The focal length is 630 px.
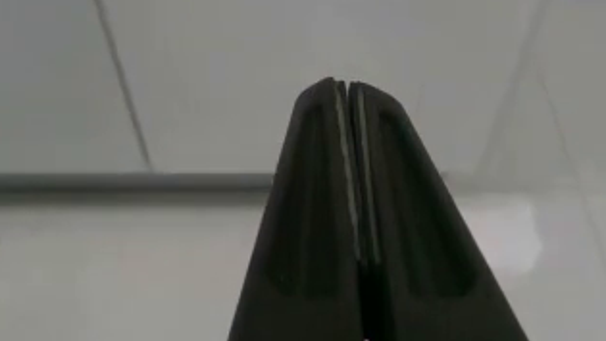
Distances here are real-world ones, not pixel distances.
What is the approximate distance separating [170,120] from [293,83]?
0.452 feet

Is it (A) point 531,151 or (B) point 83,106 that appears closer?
(B) point 83,106

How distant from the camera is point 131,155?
68.6 cm

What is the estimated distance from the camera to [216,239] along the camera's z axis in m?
0.762

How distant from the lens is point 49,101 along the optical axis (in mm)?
615

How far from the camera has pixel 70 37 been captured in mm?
548

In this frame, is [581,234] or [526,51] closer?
[526,51]

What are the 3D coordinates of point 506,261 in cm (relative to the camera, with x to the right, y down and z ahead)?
(24.3, 10.6, 75.9)

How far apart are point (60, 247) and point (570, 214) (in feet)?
2.054

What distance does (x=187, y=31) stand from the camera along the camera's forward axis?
0.542 m

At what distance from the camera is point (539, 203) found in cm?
80.1

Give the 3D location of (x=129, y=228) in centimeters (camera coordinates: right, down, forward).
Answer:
(-21.0, 6.9, 77.2)

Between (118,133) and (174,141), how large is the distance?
0.191ft

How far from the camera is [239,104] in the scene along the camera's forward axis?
2.028 ft

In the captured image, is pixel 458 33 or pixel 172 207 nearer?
pixel 458 33

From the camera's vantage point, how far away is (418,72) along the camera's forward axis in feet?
1.902

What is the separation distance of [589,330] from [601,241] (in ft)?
0.383

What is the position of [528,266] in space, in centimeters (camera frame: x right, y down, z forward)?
(26.6, 11.2, 75.4)

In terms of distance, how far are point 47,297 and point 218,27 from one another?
15.45 inches

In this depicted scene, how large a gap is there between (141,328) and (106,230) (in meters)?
0.134

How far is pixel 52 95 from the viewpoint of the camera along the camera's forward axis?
0.608 m
